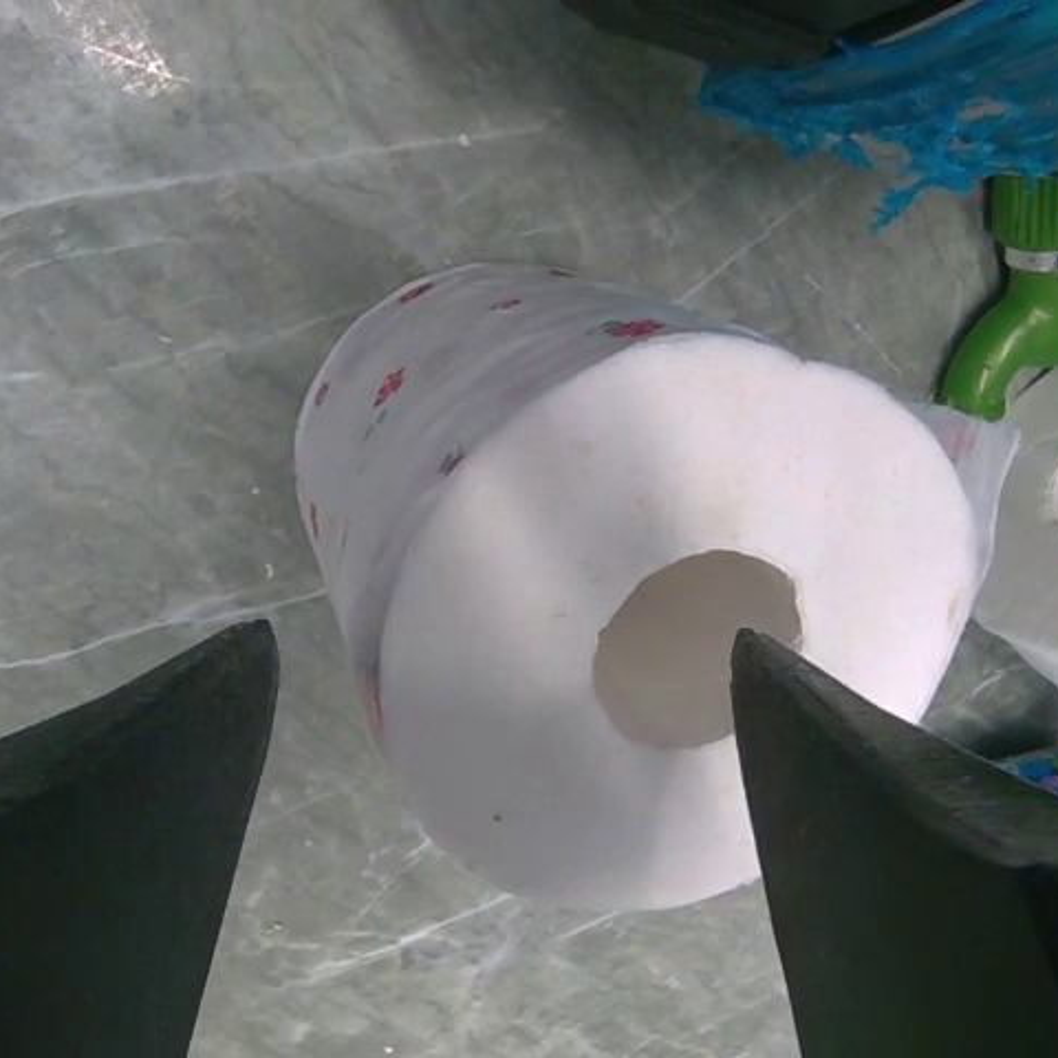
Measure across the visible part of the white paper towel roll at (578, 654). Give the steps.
Actual size ≈ 9.8 cm
Opposite edges: (489, 877), (711, 323)
Size in pixels = sqrt((711 - 489)^2 + (877 - 323)^2) = 597 px
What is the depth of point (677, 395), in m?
0.141
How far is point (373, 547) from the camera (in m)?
0.150
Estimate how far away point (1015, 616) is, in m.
0.280
